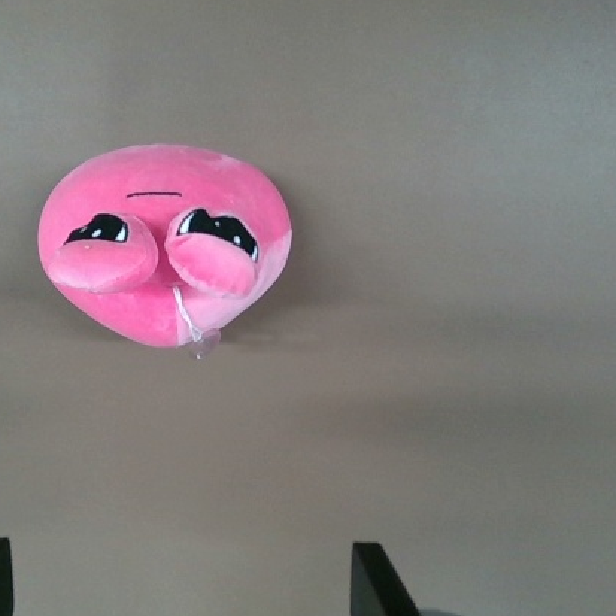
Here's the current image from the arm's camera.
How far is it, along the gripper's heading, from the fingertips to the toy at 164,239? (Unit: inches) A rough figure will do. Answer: Looks like 8 inches.
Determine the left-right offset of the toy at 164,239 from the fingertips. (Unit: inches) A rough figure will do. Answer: It comes to 1 inch left.
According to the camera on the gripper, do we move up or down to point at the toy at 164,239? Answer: Up, in the image.
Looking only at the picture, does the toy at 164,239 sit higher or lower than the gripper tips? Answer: In the picture, the toy at 164,239 appears higher than the gripper tips.
